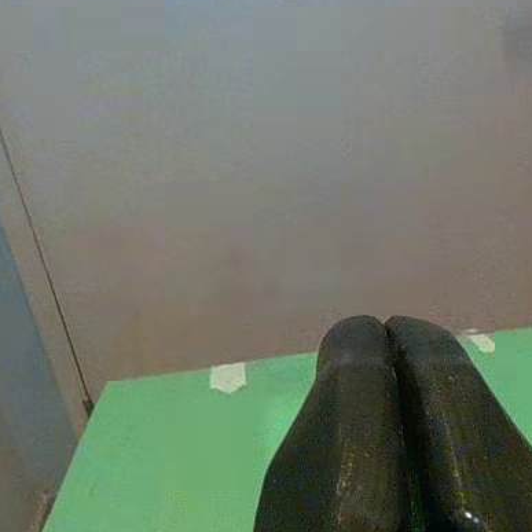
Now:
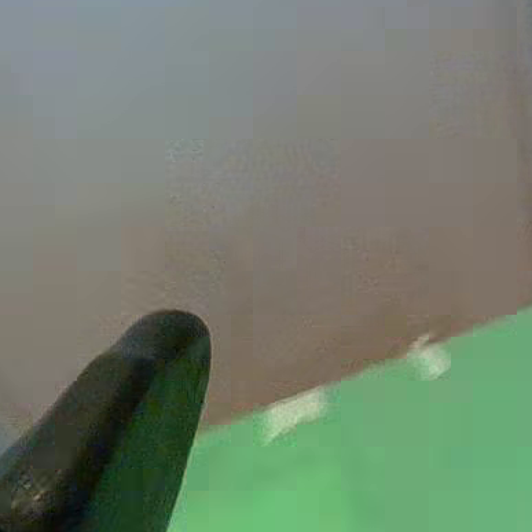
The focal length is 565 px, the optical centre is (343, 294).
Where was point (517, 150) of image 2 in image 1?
out of view
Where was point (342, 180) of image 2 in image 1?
[405, 216]
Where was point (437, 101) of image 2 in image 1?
[493, 172]
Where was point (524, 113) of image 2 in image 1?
out of view
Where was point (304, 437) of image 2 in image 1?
hidden
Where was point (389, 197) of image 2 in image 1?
[437, 239]
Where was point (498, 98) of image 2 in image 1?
out of view
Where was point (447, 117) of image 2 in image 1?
[498, 187]
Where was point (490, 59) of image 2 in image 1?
out of view
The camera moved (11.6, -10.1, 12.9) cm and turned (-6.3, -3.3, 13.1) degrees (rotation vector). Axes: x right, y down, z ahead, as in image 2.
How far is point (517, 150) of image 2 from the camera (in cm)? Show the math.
In image 1: out of view, so can't triangulate
Depth by eye ≈ 87.3 cm
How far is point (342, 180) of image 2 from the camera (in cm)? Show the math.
In image 1: (405, 216)
Lens distortion: small
Corrected for the turn = (405, 216) rotated by (6.3, 3.3, -13.1) degrees = (413, 135)
Disparity in x = 413 - 342 = 71 px
Pixels from centre = 413 - 343 = 70 px
Depth = (focal length × move right - pixels from centre × move ahead) / disparity = (565 × 11.6 - 70 × 12.9) / 71 = (6554 - 903) / 71 = 5651 / 71 = 79.6 cm
